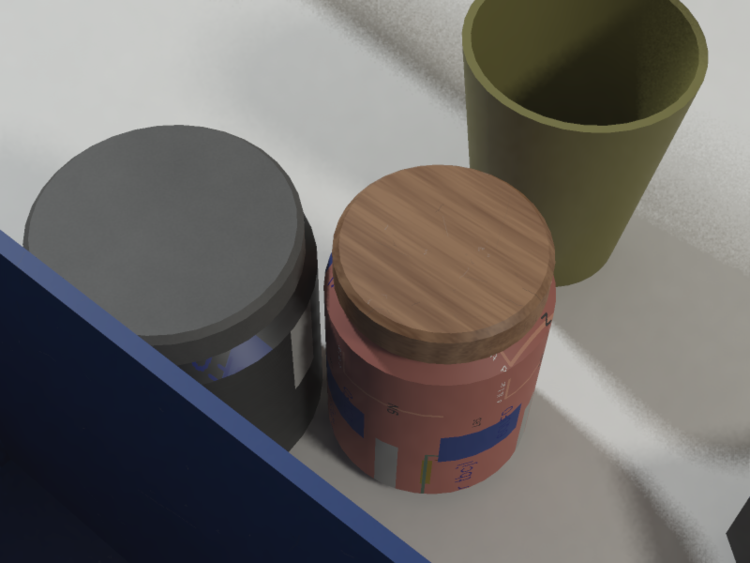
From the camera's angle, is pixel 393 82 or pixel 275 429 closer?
pixel 275 429

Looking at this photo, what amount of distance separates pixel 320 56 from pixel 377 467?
0.692 ft

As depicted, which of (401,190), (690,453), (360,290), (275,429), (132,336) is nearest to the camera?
(132,336)

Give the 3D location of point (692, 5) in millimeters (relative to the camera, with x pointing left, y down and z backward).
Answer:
(-148, -129, -540)

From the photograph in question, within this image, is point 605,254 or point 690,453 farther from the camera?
point 605,254

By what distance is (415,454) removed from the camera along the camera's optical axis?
36.6 cm

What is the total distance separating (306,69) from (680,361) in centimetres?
20.6

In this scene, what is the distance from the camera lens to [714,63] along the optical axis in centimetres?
51.8

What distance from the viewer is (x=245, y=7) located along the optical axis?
21.04 inches

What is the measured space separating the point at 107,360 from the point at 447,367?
11.8 cm

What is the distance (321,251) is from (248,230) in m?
0.115

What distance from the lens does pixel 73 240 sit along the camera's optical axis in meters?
0.337

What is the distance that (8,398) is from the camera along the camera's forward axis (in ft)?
1.088

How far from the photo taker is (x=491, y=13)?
15.76 inches

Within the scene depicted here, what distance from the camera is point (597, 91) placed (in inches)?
17.20

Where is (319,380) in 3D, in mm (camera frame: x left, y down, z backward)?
(19, 34, -399)

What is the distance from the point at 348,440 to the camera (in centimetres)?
38.6
